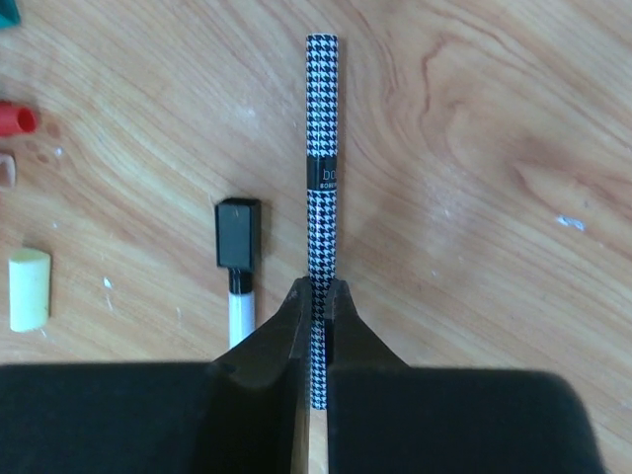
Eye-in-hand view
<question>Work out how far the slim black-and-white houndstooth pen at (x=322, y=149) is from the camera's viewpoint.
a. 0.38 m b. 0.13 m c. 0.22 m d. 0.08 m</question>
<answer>b. 0.13 m</answer>
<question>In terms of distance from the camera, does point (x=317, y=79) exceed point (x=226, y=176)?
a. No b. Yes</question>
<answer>a. No</answer>
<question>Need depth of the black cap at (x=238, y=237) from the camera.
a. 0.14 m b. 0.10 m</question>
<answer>a. 0.14 m</answer>
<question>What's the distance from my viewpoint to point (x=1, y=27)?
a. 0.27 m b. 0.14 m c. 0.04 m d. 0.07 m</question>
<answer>b. 0.14 m</answer>
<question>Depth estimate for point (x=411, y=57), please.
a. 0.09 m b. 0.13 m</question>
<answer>b. 0.13 m</answer>
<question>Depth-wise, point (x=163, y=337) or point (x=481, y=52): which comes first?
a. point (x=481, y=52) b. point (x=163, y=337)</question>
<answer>a. point (x=481, y=52)</answer>
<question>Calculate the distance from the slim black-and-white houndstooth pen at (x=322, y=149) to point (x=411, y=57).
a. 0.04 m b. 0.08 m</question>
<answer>a. 0.04 m</answer>
